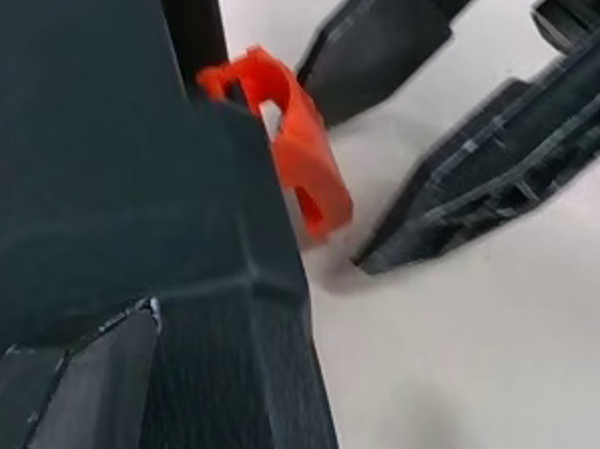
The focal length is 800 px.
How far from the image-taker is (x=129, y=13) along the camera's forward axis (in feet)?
0.463

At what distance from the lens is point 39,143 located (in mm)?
121

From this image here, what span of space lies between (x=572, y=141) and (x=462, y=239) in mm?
34

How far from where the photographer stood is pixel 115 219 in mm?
113

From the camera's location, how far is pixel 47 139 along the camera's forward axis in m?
0.122

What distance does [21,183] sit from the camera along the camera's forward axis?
117 millimetres

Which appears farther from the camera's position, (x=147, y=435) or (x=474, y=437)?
(x=474, y=437)

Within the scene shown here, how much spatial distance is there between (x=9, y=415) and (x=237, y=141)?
6.4 centimetres

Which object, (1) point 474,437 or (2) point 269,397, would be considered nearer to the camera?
(2) point 269,397

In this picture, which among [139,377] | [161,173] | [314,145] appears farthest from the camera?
[314,145]

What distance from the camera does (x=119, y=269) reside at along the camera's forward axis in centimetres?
10.9

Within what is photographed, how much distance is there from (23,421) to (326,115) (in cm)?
14.2

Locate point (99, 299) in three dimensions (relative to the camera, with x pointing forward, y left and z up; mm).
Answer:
(106, 26, -10)

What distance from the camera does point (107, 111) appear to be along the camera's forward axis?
0.414 ft

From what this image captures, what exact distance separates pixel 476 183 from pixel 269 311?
6.8 cm

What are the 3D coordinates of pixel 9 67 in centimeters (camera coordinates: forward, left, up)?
(13.0, 4.6, 2.5)

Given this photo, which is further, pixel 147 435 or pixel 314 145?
pixel 314 145

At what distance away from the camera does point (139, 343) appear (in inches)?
3.83

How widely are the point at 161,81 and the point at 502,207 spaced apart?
0.076 metres

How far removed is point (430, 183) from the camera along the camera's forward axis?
164 millimetres

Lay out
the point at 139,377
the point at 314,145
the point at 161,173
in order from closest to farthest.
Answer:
1. the point at 139,377
2. the point at 161,173
3. the point at 314,145

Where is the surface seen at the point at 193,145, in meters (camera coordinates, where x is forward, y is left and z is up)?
(0.123, 0.016, 0.012)
